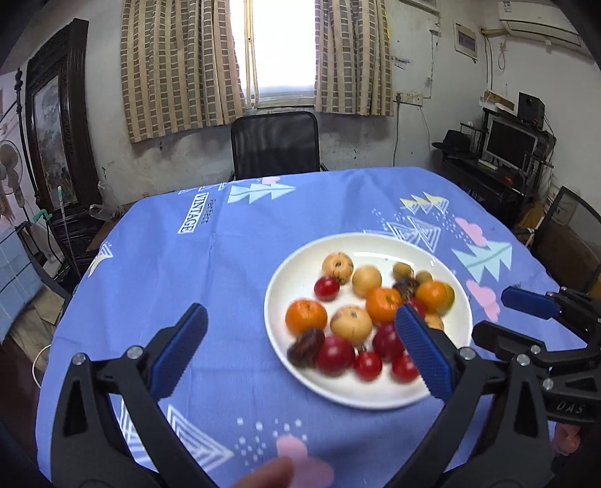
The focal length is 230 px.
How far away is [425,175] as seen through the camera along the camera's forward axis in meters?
0.581

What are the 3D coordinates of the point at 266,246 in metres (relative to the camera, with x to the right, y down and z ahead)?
(-0.057, 0.013, 0.386)

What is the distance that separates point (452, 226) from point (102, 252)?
29.08 inches

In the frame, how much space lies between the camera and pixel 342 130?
50.60 inches

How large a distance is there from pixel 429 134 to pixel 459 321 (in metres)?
1.563

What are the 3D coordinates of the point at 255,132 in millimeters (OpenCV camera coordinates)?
(-217, -514, 1020)

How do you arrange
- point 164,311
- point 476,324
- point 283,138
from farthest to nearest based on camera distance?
point 283,138
point 164,311
point 476,324

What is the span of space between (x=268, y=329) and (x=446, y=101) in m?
1.792

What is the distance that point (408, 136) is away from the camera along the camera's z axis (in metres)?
1.326

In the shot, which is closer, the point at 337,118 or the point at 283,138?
the point at 283,138

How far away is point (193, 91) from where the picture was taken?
0.895 m

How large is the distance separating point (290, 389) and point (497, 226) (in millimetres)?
517

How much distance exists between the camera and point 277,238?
0.403 m

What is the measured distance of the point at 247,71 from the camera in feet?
3.204

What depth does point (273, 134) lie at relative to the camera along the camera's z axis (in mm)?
1037

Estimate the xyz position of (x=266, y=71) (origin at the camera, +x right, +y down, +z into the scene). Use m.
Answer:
(-0.185, -0.916, 1.015)

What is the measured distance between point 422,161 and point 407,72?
2.126ft

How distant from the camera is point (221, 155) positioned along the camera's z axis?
1.225 meters

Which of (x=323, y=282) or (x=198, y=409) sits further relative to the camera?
(x=323, y=282)

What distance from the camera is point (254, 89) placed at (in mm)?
1034

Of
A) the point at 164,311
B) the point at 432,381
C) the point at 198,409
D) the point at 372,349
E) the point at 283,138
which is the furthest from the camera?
the point at 283,138

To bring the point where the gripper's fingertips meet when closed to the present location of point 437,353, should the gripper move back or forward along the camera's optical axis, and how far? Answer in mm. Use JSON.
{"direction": "back", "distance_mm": 64}

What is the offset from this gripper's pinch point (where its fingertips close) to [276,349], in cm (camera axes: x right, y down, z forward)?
(-2.2, 7.2, 7.3)

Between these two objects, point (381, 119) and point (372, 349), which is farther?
point (381, 119)

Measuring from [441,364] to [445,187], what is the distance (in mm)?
598

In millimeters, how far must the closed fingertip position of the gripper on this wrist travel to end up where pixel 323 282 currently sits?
155

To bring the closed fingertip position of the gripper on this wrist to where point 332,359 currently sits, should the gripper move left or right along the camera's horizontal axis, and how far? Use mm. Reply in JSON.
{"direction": "right", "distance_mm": 31}
